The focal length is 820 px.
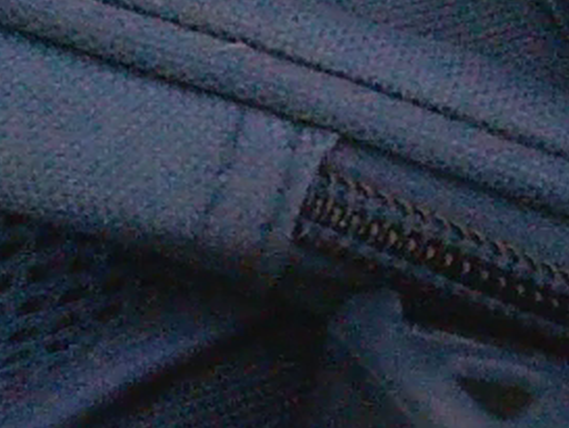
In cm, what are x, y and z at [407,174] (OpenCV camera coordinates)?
(1.2, -0.4, 7.7)

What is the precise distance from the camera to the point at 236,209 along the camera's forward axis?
75mm

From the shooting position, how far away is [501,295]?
0.08m

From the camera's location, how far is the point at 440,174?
0.255 feet

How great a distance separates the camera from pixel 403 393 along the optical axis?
2.65 inches

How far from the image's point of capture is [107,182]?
75 millimetres

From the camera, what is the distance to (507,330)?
0.08m

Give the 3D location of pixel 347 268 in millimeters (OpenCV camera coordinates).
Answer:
(6, 5, 77)

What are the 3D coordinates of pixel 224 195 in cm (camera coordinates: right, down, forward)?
(-0.5, -0.2, 7.5)

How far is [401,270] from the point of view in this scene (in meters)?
0.08

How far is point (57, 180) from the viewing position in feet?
0.25

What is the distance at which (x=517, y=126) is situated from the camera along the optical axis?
0.253 feet
